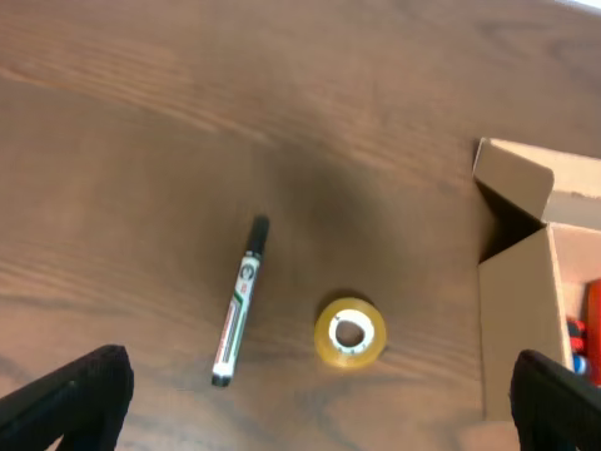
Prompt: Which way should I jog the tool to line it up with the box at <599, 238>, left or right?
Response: Right.

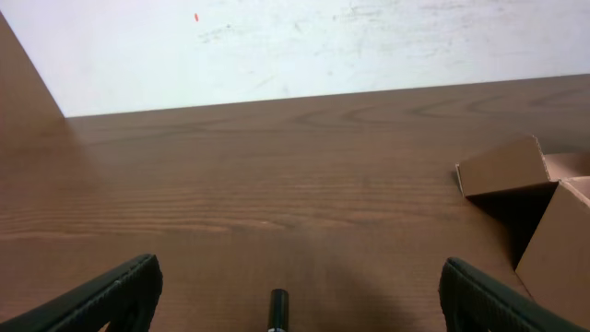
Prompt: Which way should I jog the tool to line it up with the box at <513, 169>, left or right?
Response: Right.

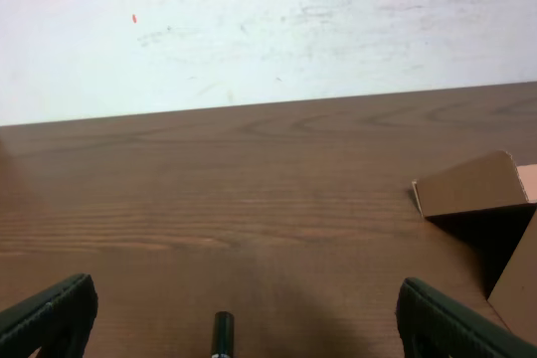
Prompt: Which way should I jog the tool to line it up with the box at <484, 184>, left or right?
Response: Right.

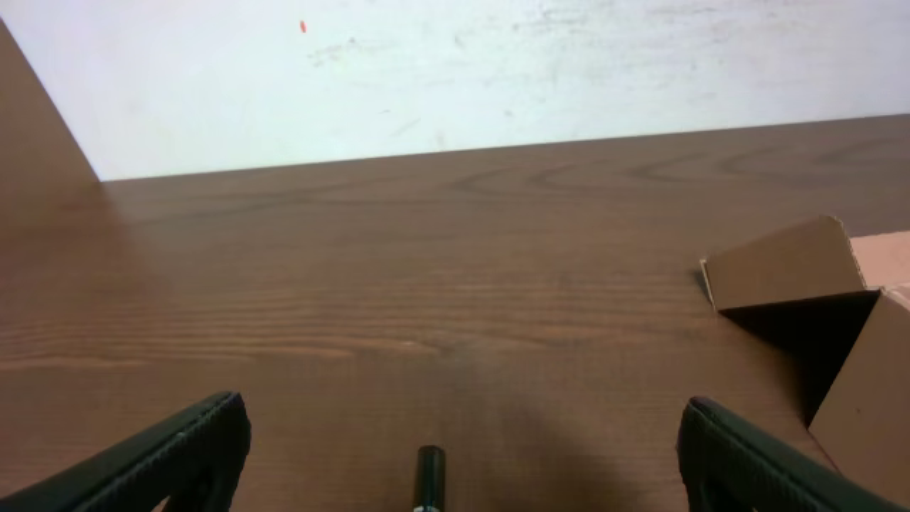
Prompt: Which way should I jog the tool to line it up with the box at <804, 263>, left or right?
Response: Right.

